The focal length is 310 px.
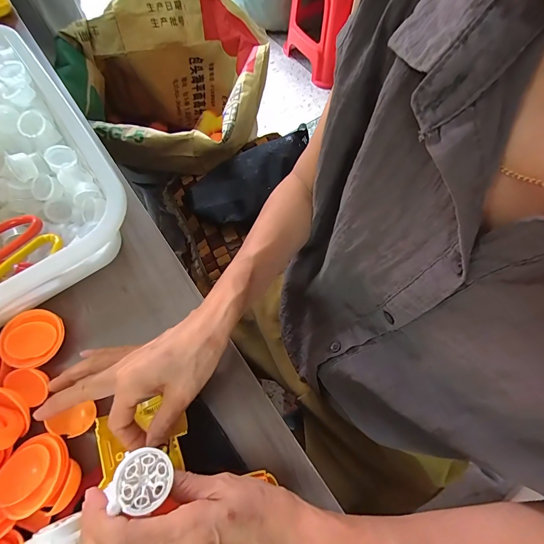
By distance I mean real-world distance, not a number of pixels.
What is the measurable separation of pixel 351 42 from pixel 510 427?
0.304 m

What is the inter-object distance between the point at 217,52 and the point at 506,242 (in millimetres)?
844

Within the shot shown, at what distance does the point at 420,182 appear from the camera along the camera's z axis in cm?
20.3

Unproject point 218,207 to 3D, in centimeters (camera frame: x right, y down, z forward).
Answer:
(-10.2, -12.4, 58.2)

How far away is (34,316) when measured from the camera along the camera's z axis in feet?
1.034

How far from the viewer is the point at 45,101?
1.169 ft

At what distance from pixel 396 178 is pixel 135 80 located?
0.807m

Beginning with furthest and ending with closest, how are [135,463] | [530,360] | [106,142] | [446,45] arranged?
1. [106,142]
2. [135,463]
3. [530,360]
4. [446,45]

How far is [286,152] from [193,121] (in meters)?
0.498

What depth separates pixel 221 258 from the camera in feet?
2.033

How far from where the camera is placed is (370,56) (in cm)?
20.2

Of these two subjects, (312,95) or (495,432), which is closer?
(495,432)

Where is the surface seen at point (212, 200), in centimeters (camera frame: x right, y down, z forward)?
(-11.4, -13.8, 58.6)

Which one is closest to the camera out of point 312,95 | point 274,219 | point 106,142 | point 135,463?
point 135,463

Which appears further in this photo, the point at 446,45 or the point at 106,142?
the point at 106,142

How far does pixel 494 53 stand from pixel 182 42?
776mm

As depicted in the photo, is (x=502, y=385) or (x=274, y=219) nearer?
(x=502, y=385)

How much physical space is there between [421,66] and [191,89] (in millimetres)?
818

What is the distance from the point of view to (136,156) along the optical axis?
0.622 meters

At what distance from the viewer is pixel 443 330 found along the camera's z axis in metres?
0.224

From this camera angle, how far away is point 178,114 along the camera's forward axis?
869mm

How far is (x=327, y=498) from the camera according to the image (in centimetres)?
26.6

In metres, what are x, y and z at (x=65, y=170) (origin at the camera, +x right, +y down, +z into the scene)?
(-0.221, -0.110, 0.327)
